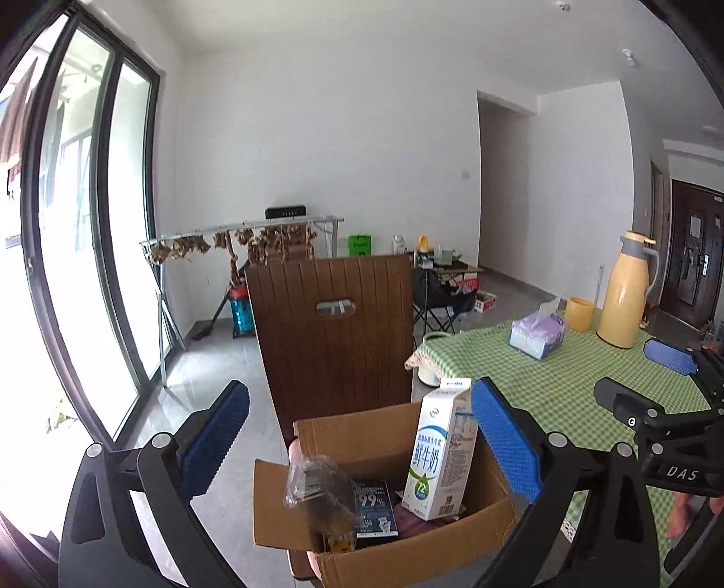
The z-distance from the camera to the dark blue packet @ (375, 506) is thirty-seven centimetres.
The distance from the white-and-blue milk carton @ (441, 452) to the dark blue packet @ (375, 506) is fifteen centimetres.
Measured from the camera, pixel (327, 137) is two hundred eleven centimetres away.
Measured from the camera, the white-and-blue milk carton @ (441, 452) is thirty-six centimetres away.
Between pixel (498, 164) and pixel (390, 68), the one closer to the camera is pixel (390, 68).
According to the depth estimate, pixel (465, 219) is two hundred seventy-two centimetres from the camera.
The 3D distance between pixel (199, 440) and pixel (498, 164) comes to four hundred fifty-one centimetres.
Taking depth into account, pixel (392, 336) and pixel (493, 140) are four hundred seventeen centimetres apart.
